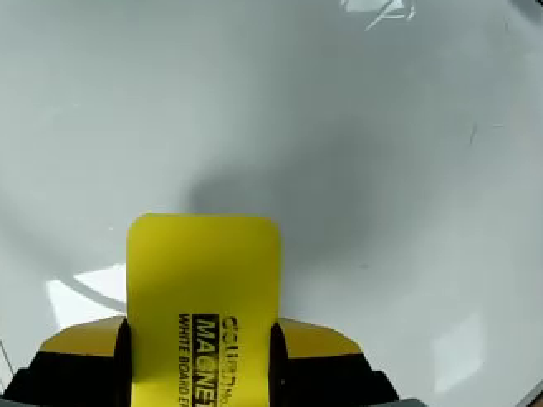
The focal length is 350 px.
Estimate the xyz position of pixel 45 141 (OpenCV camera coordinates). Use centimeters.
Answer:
(-12.2, -3.3, 15.9)

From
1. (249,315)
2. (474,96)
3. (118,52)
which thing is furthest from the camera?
(474,96)

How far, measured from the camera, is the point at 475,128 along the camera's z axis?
216mm

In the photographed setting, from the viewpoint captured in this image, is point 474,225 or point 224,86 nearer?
point 224,86

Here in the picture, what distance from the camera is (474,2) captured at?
0.736 feet

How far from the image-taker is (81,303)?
16.2cm

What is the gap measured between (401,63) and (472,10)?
11.1 cm

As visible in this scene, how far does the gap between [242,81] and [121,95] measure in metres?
0.067

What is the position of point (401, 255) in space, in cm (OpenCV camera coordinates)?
(7.9, 3.2, 20.0)

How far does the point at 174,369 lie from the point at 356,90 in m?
0.174

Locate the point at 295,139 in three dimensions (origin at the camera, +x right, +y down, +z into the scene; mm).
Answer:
(13, -34, 187)

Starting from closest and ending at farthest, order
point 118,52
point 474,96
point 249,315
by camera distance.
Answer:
point 249,315, point 118,52, point 474,96

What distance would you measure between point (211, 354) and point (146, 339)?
19mm

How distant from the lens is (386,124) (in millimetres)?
199

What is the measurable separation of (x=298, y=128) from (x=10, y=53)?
18.1 centimetres

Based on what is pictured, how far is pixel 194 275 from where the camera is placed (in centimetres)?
9.8

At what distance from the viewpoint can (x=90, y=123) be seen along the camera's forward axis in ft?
0.540

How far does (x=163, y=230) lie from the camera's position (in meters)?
0.097

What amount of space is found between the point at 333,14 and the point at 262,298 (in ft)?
0.586

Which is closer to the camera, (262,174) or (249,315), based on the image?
(249,315)

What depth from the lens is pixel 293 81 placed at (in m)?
0.188

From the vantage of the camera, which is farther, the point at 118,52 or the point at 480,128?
the point at 480,128

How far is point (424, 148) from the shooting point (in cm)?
20.5
